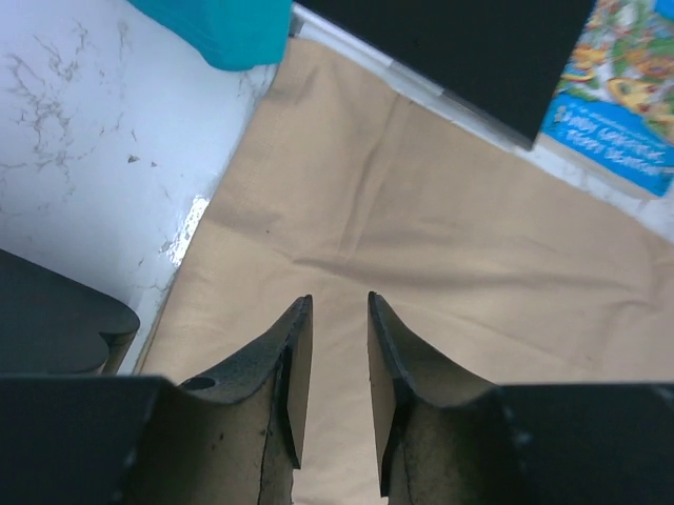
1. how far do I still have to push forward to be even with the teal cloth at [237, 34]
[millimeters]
194
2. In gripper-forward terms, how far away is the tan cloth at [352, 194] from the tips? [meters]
0.165
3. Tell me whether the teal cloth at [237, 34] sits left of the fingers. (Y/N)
Y
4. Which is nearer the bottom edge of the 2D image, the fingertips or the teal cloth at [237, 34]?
the fingertips
